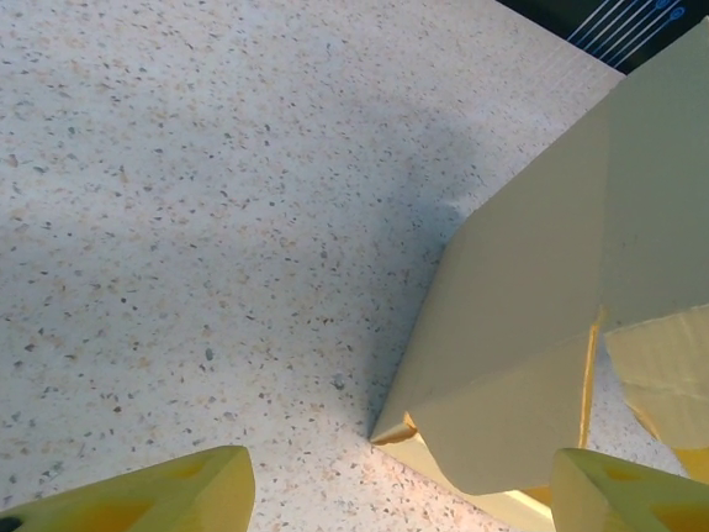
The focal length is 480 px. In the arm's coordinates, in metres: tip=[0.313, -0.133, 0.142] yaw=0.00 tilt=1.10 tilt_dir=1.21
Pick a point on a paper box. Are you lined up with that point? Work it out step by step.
Paper box: at (623, 240)
Going straight down, the gripper lands at: (215, 516)
Error right in the picture ~ 0.066 m
Error up in the picture ~ 0.069 m
Picture right, in the arm's axes = (cos(yaw), sin(yaw)) = (cos(0.00), sin(0.00)) = (1.000, 0.000)
Picture up, in the arm's axes = (-sin(yaw), cos(yaw)) = (0.000, 1.000)
Move = error right * picture right + error up * picture up = 0.066 * (1.000, 0.000) + 0.069 * (0.000, 1.000) = (0.066, 0.069) m
Target = tip + move = (0.313, -0.133) + (0.066, 0.069) = (0.379, -0.064) m
Length of the move = sqrt(0.066**2 + 0.069**2) = 0.095 m
Lined up (within 0.02 m)? 0.095 >= 0.02, so no
